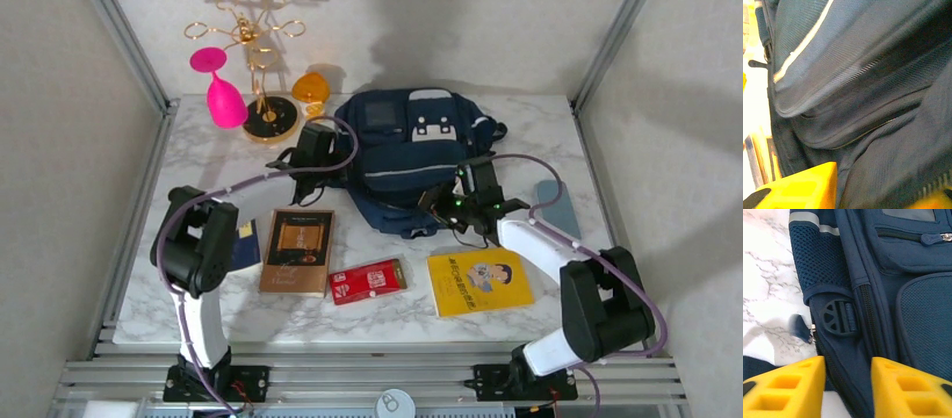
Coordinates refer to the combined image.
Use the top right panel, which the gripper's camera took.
Which is closest to the camera between the spot at (870, 49) and the spot at (948, 16)? Answer: the spot at (948, 16)
Which is closest to the camera between the spot at (822, 190) and the backpack located at (883, 87)? Answer: the spot at (822, 190)
Which is closest to the camera between the spot at (900, 105) and the spot at (923, 25)? Answer: the spot at (923, 25)
Find the depth of the spot at (945, 93). Answer: 6.4 cm
I'm checking: the spot at (949, 81) further than 10 cm from the camera? Answer: nope
Calculate the distance from the spot at (949, 81) to the spot at (900, 105). Answer: 4.4 cm
Can you measure the spot at (822, 190) to the backpack located at (883, 87)? Answer: 7.4 cm
